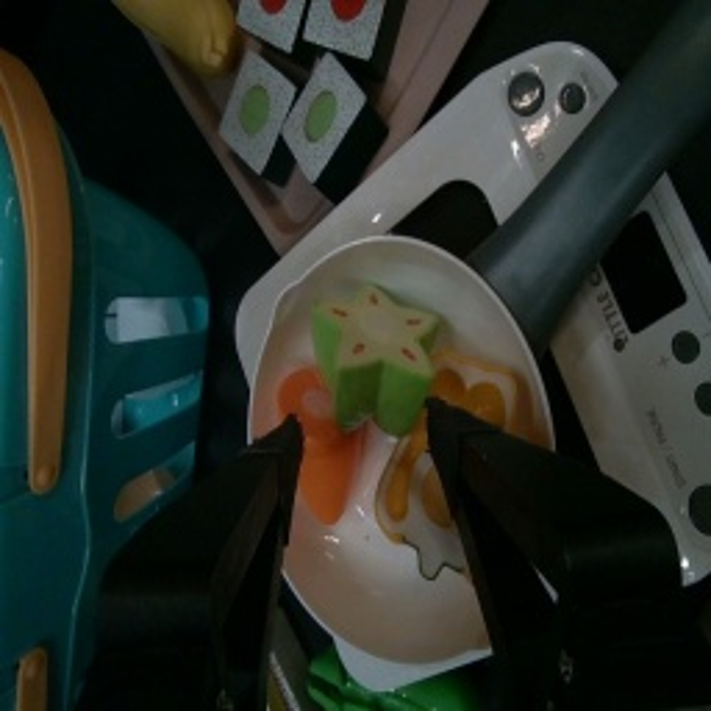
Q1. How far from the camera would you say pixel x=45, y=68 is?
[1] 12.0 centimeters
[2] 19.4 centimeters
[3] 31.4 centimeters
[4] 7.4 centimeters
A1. [3]

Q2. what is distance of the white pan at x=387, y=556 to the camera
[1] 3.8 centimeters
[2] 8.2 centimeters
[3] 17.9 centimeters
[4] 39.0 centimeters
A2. [3]

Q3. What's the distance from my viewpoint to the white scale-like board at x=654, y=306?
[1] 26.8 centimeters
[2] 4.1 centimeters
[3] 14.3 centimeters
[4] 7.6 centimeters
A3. [3]

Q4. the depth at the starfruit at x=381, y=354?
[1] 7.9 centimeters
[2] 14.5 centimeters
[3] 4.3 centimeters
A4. [2]

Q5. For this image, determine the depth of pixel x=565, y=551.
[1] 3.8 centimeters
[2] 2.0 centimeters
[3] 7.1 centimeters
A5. [3]

